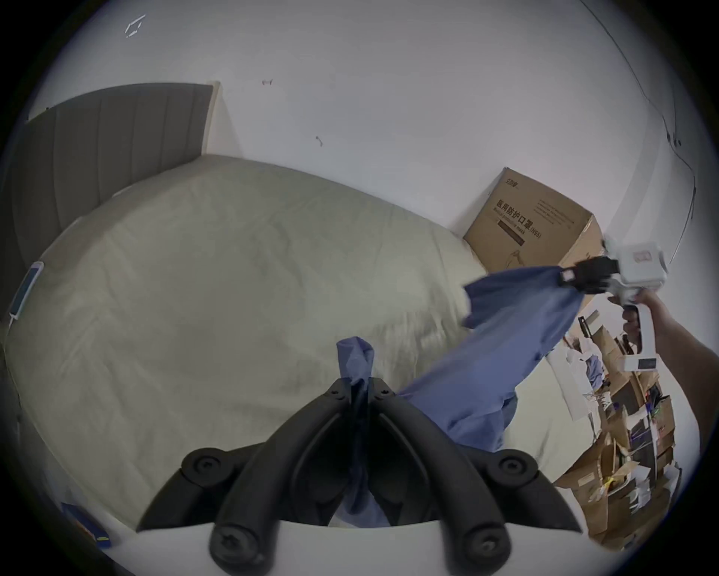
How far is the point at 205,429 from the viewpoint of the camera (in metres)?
0.15

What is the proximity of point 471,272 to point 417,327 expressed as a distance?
489 mm

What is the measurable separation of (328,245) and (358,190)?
60.7cm

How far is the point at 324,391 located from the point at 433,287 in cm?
39.2

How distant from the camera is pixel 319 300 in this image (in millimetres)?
349

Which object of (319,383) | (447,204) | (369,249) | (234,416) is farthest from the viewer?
(447,204)

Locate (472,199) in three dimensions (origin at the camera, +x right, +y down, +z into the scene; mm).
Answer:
(619, -493, 1001)

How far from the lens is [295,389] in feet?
0.75

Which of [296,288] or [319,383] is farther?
[296,288]

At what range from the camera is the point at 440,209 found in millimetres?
1047

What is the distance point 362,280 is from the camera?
43.3 centimetres

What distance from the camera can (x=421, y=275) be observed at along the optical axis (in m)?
0.55

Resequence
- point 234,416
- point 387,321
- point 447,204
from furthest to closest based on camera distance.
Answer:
point 447,204, point 387,321, point 234,416

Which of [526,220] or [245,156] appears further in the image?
[245,156]

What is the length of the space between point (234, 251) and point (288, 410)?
295 millimetres

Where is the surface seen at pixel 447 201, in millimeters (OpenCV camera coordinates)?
(467, -467, 1015)

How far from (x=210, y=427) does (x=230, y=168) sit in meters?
0.88

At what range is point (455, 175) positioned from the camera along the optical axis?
3.017ft

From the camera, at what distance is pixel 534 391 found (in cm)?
38.6

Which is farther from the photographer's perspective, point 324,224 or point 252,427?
point 324,224

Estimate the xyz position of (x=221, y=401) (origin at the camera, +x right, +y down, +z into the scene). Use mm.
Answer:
(-151, 123, 179)

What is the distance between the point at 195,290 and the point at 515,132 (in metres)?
1.43

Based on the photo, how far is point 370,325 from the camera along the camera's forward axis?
13.84 inches
